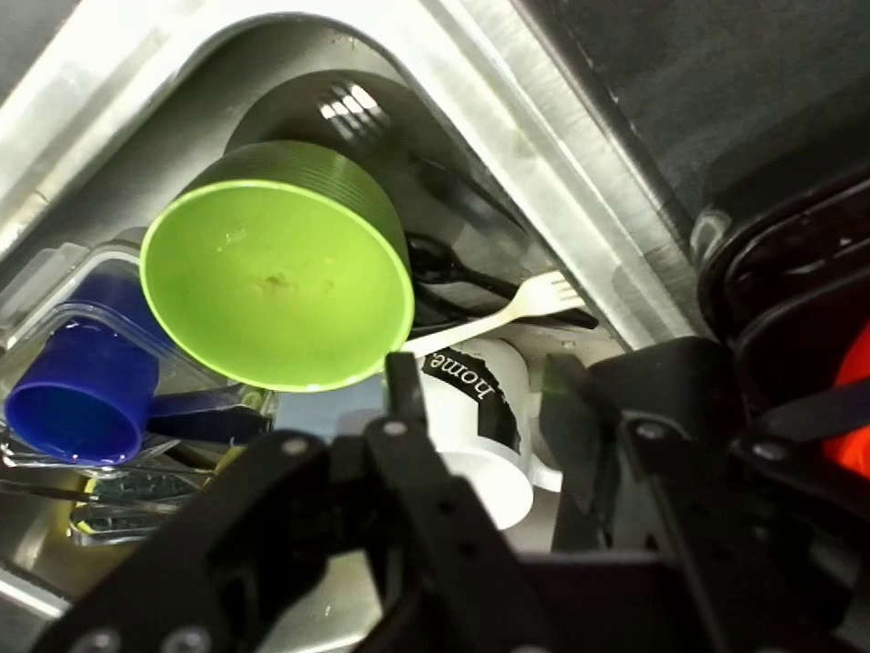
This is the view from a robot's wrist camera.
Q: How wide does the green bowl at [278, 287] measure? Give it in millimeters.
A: About 140 mm across.
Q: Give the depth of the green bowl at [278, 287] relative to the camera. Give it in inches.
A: Maybe 15.6 in.
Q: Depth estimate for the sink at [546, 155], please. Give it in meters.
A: Roughly 0.231 m from the viewpoint.
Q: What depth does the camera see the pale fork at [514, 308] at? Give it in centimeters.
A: 42.6 cm, roughly.
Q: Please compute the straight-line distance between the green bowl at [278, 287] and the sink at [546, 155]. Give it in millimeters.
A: About 205 mm, straight-line.
